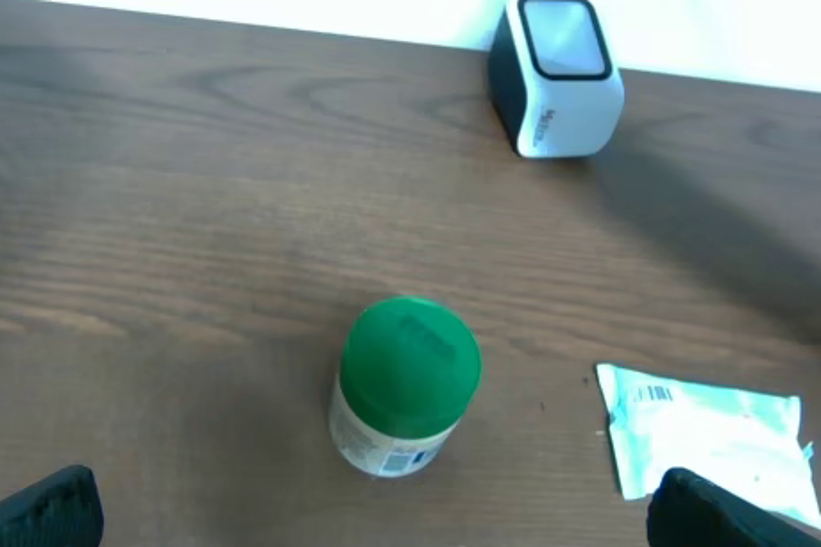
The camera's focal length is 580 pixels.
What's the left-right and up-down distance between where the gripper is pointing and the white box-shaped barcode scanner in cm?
right: 14.5, up: 2.4
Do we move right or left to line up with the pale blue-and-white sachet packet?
right
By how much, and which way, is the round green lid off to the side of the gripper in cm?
right: 1.9
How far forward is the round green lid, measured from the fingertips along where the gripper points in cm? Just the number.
16.0
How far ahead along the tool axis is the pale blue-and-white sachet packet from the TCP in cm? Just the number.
20.4
